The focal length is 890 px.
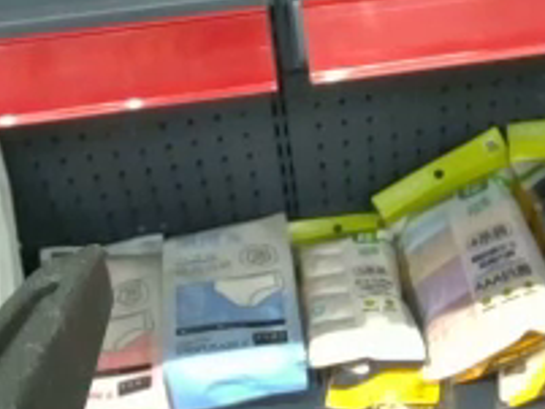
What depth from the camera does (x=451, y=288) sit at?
779 mm

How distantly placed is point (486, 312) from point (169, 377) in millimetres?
271

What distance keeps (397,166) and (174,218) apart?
225mm

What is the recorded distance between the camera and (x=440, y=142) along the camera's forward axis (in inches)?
35.31

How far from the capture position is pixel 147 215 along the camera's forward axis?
35.81 inches

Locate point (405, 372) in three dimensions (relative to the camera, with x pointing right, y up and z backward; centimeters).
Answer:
(11.2, -14.6, -76.7)

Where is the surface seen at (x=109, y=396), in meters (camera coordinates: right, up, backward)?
(-0.136, -0.162, -0.759)

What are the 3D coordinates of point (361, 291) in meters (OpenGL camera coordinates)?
(0.078, -0.079, -0.810)

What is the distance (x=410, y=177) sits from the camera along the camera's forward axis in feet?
2.905

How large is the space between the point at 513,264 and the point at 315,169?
0.758ft

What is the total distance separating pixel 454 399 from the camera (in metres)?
0.758

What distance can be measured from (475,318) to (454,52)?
343 millimetres

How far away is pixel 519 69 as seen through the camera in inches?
33.78

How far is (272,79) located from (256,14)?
3.1cm

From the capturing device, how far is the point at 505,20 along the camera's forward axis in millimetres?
455

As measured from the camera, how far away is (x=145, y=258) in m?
0.870

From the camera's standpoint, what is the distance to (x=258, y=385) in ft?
2.513
